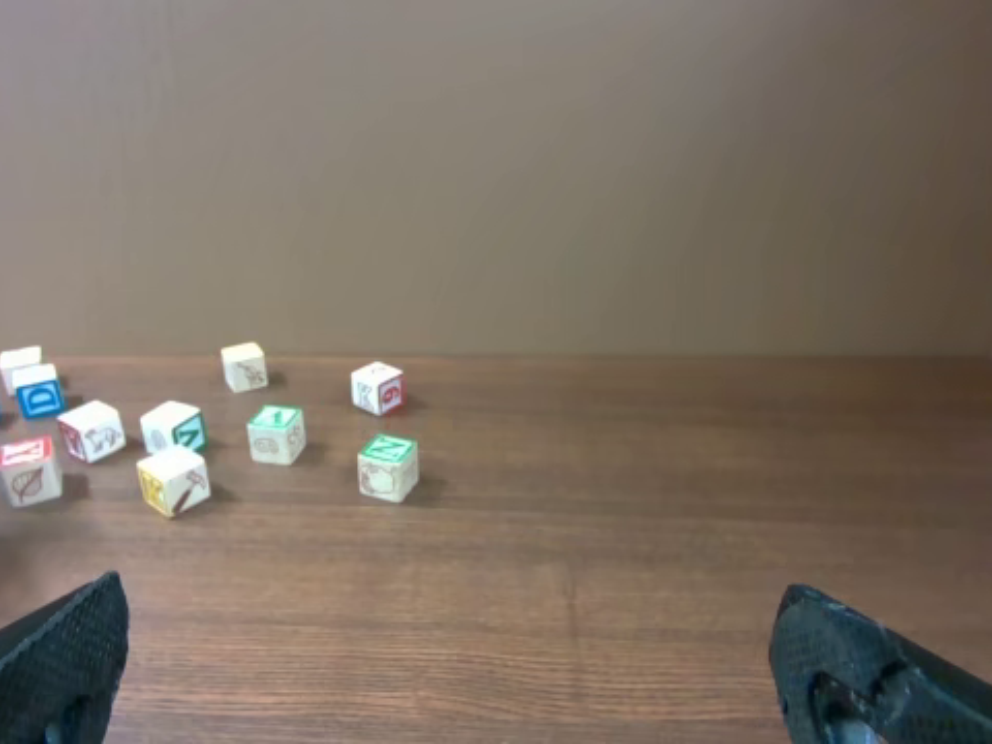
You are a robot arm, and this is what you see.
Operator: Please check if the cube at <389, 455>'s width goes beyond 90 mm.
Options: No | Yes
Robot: No
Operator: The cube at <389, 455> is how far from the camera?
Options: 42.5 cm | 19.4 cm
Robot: 42.5 cm
